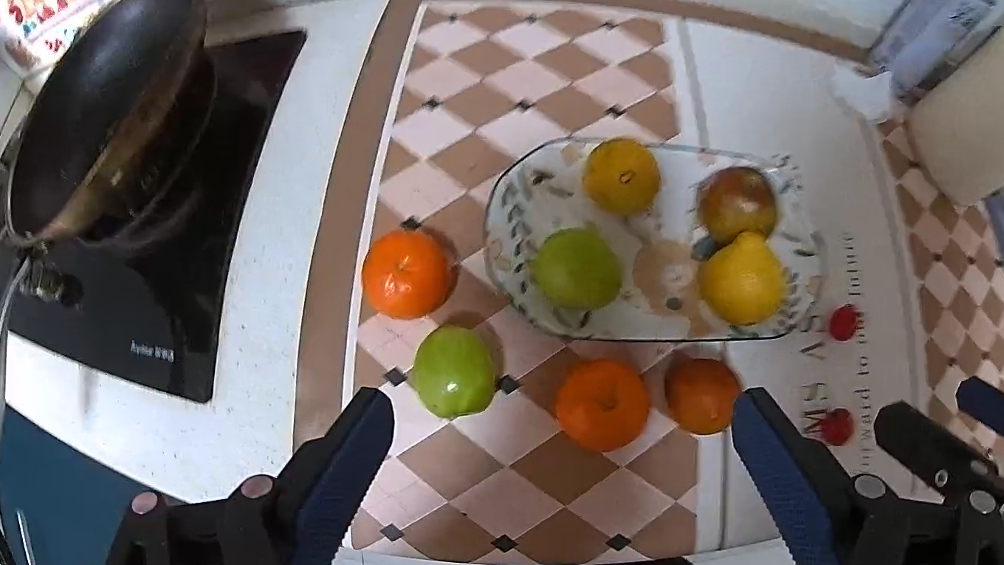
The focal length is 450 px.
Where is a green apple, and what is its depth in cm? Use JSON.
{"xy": [451, 375], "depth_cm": 26.8}
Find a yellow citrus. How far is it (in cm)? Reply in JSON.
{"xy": [623, 179], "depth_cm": 30.3}
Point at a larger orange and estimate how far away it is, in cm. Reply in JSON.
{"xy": [602, 402], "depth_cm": 27.4}
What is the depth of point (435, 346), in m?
0.276
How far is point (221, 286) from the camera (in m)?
0.313
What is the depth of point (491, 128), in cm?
38.0
